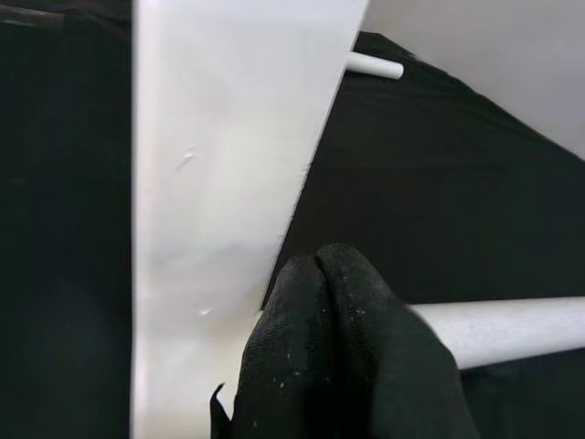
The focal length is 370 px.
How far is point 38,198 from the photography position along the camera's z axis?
256 millimetres

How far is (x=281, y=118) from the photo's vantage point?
0.087 metres

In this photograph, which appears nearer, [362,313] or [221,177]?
[362,313]

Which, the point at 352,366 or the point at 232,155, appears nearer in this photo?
the point at 352,366

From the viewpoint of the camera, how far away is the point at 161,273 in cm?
10.1

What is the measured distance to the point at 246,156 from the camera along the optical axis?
89 mm

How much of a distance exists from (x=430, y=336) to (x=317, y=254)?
0.032 meters

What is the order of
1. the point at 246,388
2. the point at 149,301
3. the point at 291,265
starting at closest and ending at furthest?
the point at 246,388
the point at 291,265
the point at 149,301

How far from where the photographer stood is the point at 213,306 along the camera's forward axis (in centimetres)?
11.2

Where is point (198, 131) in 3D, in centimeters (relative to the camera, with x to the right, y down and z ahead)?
(-2.2, -1.9, 8.3)

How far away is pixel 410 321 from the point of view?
6.4 cm

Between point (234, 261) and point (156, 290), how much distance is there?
0.023m

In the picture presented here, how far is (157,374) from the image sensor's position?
4.92 inches

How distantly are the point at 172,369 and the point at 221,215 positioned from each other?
6.2cm

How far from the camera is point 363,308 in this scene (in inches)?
2.58

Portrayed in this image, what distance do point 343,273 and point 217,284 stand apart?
4.6 centimetres

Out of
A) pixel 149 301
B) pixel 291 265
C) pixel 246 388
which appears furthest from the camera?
pixel 149 301

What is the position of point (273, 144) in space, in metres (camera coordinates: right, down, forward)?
(-0.005, -0.018, 0.090)

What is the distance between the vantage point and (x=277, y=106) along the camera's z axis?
85 millimetres

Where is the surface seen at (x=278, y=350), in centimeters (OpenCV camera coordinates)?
(-0.3, 2.2, 6.1)

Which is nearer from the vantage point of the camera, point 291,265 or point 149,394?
point 291,265

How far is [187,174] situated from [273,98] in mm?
26

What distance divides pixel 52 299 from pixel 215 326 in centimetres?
13.4
